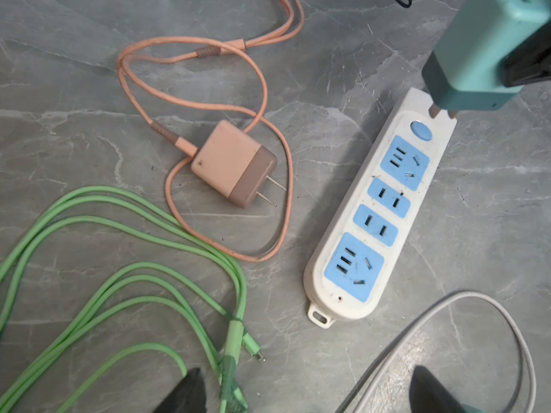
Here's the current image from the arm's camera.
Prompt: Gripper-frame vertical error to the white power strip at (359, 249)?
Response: Down by 2.5 centimeters.

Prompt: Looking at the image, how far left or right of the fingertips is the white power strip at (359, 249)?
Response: Right by 3.4 centimeters.

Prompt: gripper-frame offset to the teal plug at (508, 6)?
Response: Right by 7.0 centimeters; up by 10.3 centimeters; forward by 6.2 centimeters.

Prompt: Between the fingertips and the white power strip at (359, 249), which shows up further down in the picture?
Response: The fingertips.

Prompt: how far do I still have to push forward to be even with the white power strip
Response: 11.1 centimeters.

